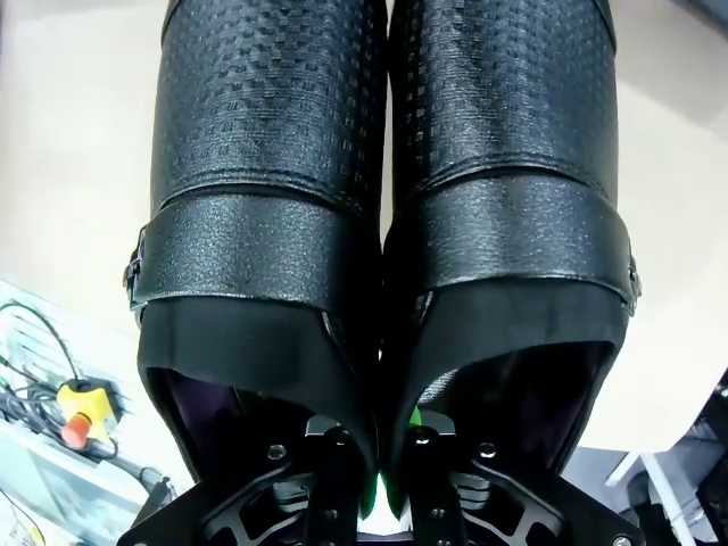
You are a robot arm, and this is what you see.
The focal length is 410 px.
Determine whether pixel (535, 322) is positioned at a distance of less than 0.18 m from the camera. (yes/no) Yes
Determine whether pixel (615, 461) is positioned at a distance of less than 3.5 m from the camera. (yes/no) Yes
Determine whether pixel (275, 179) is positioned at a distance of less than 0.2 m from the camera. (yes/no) Yes
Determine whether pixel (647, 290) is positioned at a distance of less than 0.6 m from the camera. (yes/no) Yes
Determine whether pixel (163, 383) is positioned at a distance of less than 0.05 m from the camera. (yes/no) No
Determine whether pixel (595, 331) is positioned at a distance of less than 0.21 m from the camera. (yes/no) Yes
